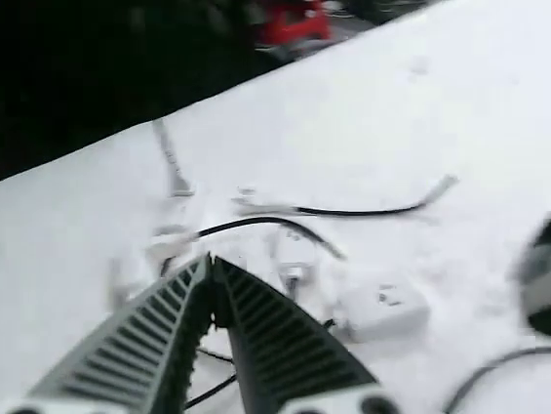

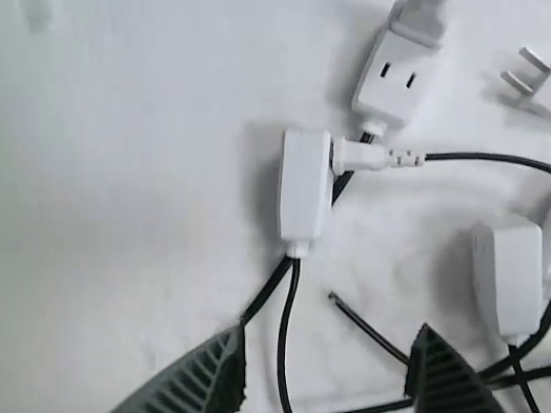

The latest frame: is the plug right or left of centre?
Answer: right
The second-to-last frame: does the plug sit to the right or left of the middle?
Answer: right
